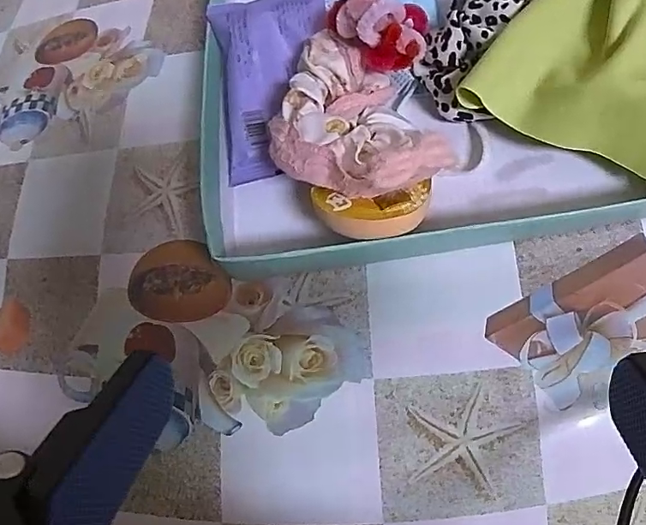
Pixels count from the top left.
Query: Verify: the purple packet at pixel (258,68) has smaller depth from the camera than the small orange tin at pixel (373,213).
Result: no
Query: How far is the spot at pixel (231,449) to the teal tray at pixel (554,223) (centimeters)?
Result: 16.6 centimeters
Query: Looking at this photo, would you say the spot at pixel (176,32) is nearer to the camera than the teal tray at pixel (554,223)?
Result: no
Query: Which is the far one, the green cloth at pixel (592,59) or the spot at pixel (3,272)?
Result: the spot at pixel (3,272)
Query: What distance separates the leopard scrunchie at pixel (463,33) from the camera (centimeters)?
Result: 21.7 centimeters
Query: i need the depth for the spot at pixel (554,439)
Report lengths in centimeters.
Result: 19.6 centimeters
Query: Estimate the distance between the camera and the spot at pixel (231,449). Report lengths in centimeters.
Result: 21.5 centimeters
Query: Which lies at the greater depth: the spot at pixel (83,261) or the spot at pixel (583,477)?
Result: the spot at pixel (83,261)
